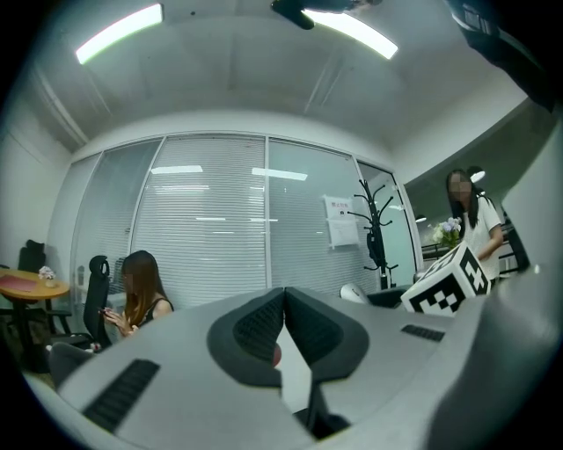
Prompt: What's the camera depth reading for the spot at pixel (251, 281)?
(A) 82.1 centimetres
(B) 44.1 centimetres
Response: (A) 82.1 centimetres

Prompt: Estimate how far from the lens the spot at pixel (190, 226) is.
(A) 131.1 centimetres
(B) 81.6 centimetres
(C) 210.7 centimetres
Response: (B) 81.6 centimetres

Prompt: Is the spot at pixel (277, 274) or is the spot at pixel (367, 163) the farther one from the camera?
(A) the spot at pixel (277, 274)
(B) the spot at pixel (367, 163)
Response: (B) the spot at pixel (367, 163)

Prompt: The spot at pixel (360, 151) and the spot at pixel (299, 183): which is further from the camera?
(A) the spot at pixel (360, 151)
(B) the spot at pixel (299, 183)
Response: (A) the spot at pixel (360, 151)

